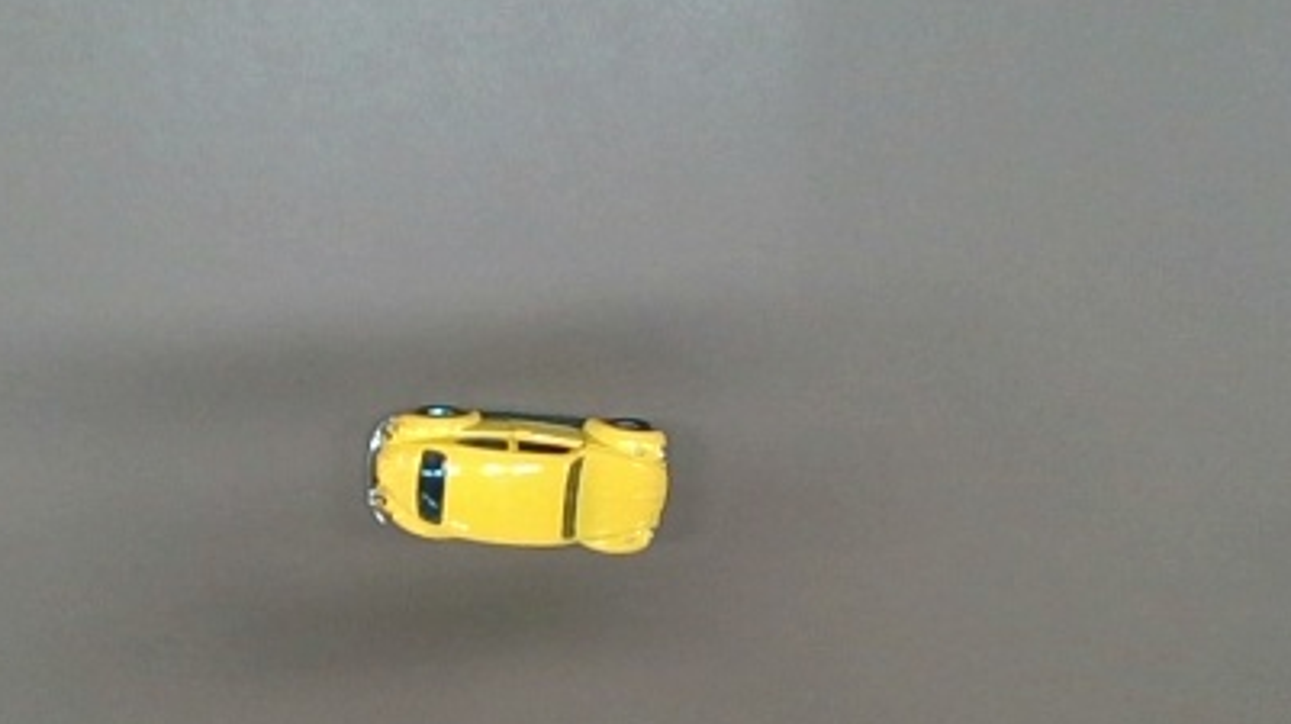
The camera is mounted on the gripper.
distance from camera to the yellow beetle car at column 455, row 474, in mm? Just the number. 436
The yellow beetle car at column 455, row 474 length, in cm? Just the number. 11
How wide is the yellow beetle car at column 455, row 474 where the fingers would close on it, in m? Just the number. 0.05
